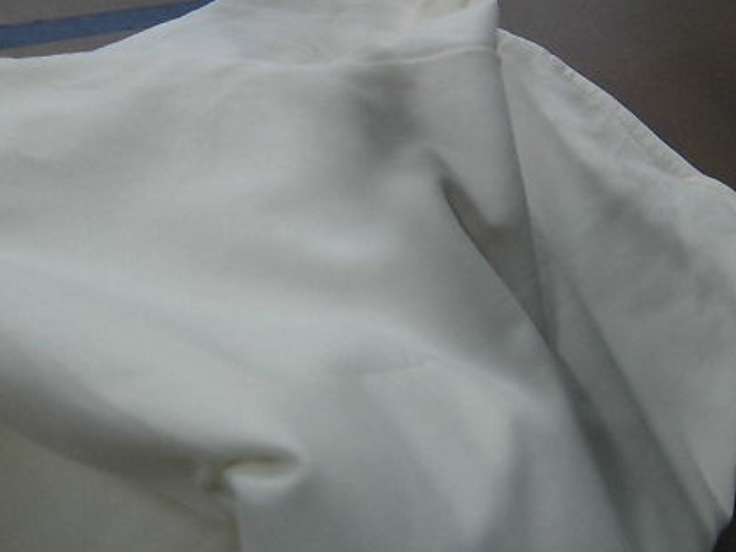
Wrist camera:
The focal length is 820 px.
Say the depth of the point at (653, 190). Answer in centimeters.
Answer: It's about 36.1 centimeters away.
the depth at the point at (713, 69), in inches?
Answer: Somewhere near 18.4 inches.
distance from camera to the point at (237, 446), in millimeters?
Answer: 155 millimeters from the camera.
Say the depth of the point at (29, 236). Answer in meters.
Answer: About 0.201 meters.
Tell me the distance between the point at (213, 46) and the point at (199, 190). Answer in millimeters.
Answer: I get 77 millimeters.
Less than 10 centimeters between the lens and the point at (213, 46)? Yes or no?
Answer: No
